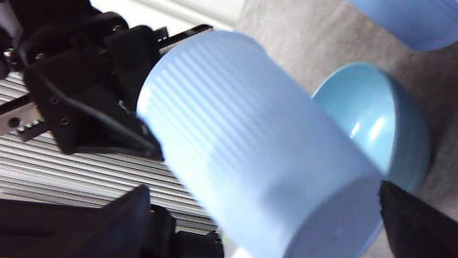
how much further does the gripper need to advance to be level with the cup at (x=251, y=157)
Measure in cm.
Answer:
Approx. 2.4 cm.
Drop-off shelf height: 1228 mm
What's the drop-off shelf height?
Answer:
The drop-off shelf height is 1228 mm.
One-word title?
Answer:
Tableware
How far does the cup at (x=251, y=157) sit to either side of the jaws, in cm?
Answer:
0.6 cm left.
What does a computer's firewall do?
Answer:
Filters network traffic.
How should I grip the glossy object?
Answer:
Gently, by its rim.
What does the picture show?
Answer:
A black gripper is close to a tilted light blue ribbed cup, with a glossy blue bowl and part of another light blue object on a grey surface behind it.
